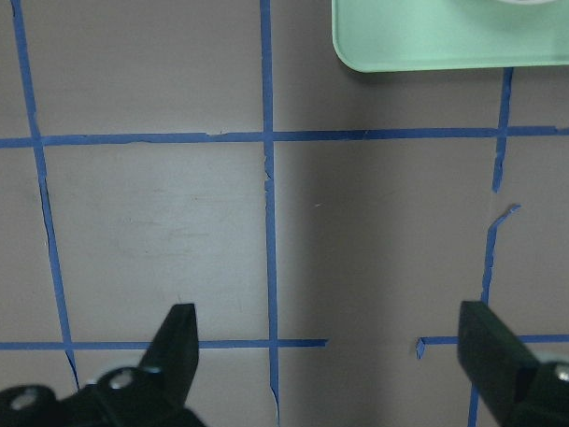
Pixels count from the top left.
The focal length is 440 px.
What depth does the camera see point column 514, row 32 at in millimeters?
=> about 413 mm
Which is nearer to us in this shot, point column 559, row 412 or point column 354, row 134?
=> point column 559, row 412
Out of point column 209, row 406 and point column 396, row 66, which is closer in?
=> point column 396, row 66
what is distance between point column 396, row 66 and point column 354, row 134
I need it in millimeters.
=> about 76 mm
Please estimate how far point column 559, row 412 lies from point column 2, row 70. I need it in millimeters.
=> about 521 mm
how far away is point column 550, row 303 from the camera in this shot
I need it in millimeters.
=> about 487 mm
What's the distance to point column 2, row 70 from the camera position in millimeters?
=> about 439 mm
